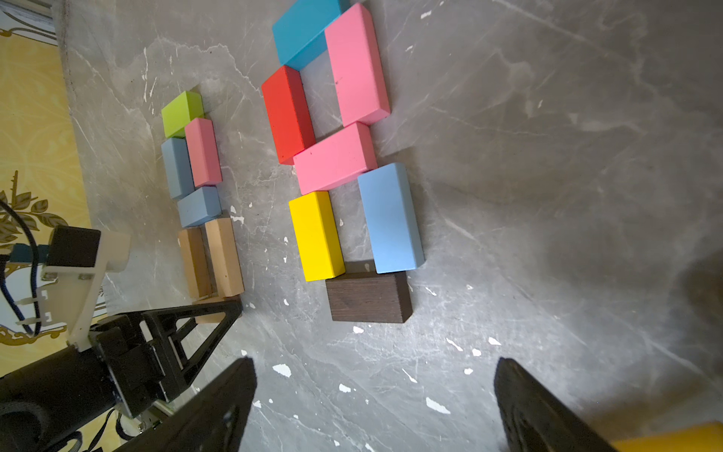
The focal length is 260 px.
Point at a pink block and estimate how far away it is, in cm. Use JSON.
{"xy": [352, 46], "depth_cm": 15.4}
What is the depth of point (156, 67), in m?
0.309
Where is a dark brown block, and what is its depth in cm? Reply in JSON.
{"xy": [367, 297], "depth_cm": 17.0}
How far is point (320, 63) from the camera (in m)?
0.185
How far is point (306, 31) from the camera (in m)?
0.171
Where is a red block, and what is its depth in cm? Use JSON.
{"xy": [287, 109], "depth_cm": 18.7}
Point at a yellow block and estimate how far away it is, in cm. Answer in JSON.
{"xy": [312, 215], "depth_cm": 18.6}
